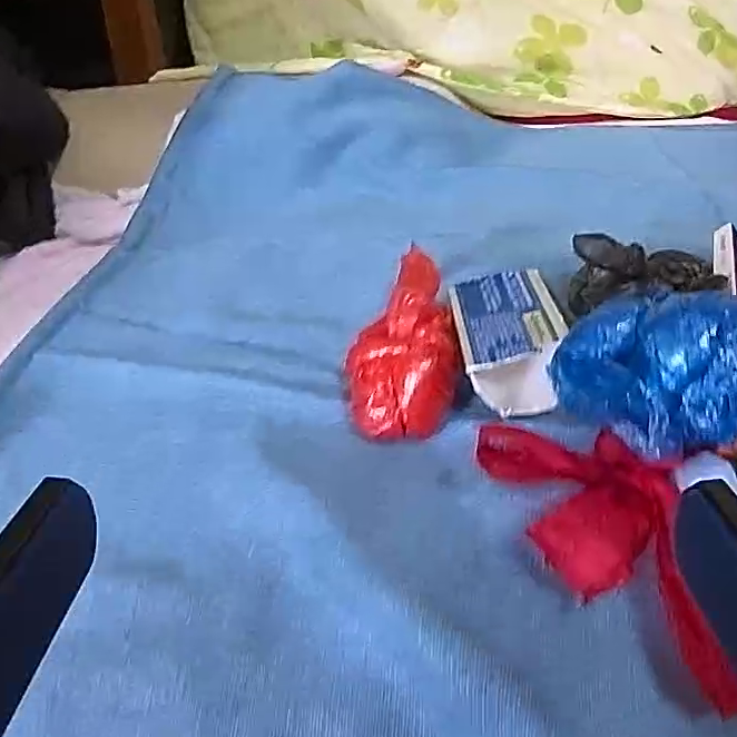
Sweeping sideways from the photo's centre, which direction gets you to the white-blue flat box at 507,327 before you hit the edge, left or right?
right

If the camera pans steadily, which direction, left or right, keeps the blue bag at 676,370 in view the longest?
right

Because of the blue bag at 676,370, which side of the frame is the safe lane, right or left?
left

